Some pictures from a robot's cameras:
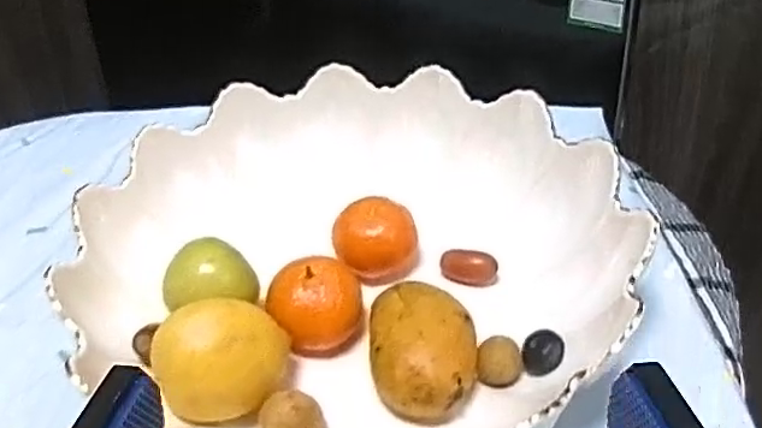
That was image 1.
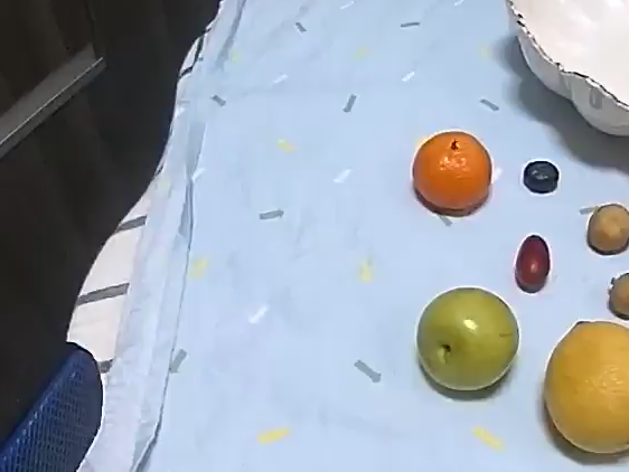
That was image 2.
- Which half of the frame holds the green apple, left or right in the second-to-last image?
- Left
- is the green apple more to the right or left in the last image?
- Right
